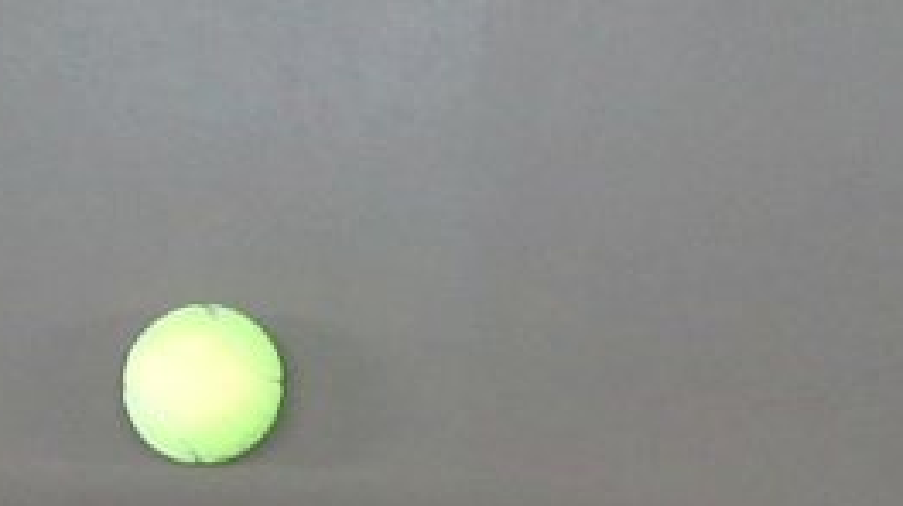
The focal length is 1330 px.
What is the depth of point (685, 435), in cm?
59.4
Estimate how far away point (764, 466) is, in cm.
59.6
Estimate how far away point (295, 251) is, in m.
0.581
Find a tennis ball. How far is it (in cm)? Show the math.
Pixel: (206, 374)
Endpoints: (124, 384), (282, 384)
Size in the image = 282 - 124 = 158 px
Actual size: about 6.4 cm
Distance = focal length * actual size / size in the image = 1330 * 6.4 / 158 = 53.9 cm
